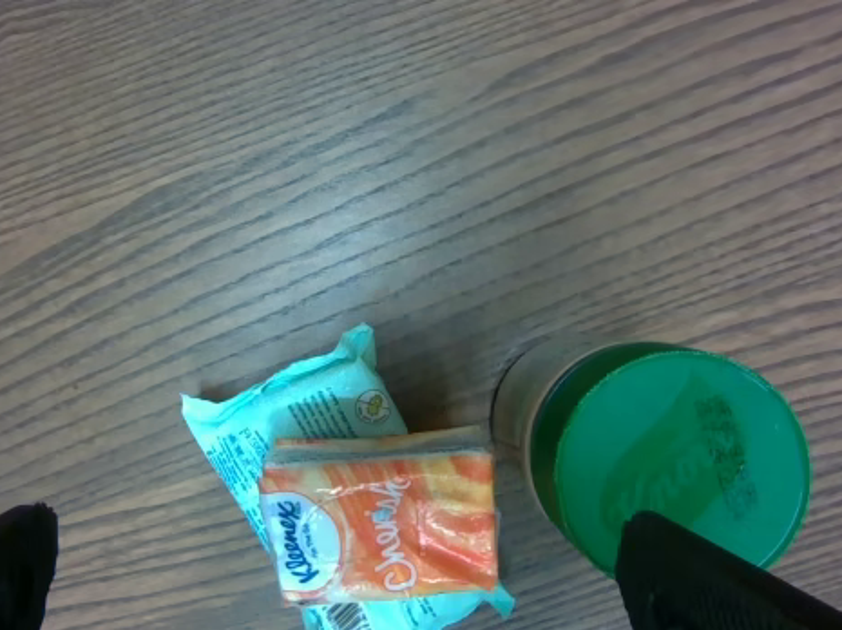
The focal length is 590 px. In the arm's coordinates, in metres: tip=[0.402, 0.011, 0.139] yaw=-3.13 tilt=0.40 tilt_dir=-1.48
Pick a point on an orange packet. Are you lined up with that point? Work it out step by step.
Orange packet: at (375, 504)
Spot straight below the gripper: (353, 415)
Error right in the image ≈ 0.008 m
Error up in the image ≈ -0.021 m
Image right, in the arm's axes = (cos(yaw), sin(yaw)) = (cos(-3.13), sin(-3.13)) = (-1.000, -0.012)
Image up, in the arm's axes = (-sin(yaw), cos(yaw)) = (0.012, -1.000)
Move = error right × image right + error up × image up = 0.008 × (-1.000, -0.012) + (-0.021) × (0.012, -1.000) = (-0.008, 0.021) m
New position = tip + move = (0.402, 0.011) + (-0.008, 0.021) = (0.394, 0.032) m
Distance to move = √((-0.008)² + 0.021²) = 0.022 m
Lined up (within 0.02 m)? 0.022 ≥ 0.02, so no
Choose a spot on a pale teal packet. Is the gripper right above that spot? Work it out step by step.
Pale teal packet: at (323, 399)
Spot straight below the gripper: (353, 415)
Error right in the image ≈ -0.010 m
Error up in the image ≈ 0.005 m
Image right, in the arm's axes = (cos(yaw), sin(yaw)) = (cos(-3.13), sin(-3.13)) = (-1.000, -0.012)
Image up, in the arm's axes = (-sin(yaw), cos(yaw)) = (0.012, -1.000)
Move = error right × image right + error up × image up = -0.010 × (-1.000, -0.012) + 0.005 × (0.012, -1.000) = (0.010, -0.005) m
New position = tip + move = (0.402, 0.011) + (0.010, -0.005) = (0.412, 0.006) m
Distance to move = √(0.010² + (-0.005)²) = 0.011 m
Lined up (within 0.02 m)? 0.011 < 0.02, so yes
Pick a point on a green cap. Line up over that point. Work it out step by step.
Green cap: at (681, 442)
Spot straight below the gripper: (353, 415)
Error right in the image ≈ 0.086 m
Error up in the image ≈ 0.004 m
Image right, in the arm's axes = (cos(yaw), sin(yaw)) = (cos(-3.13), sin(-3.13)) = (-1.000, -0.012)
Image up, in the arm's axes = (-sin(yaw), cos(yaw)) = (0.012, -1.000)
Move = error right × image right + error up × image up = 0.086 × (-1.000, -0.012) + 0.004 × (0.012, -1.000) = (-0.086, -0.005) m
New position = tip + move = (0.402, 0.011) + (-0.086, -0.005) = (0.316, 0.006) m
Distance to move = √((-0.086)² + (-0.005)²) = 0.086 m
Lined up already (within 0.02 m)? 0.086 ≥ 0.02, so no
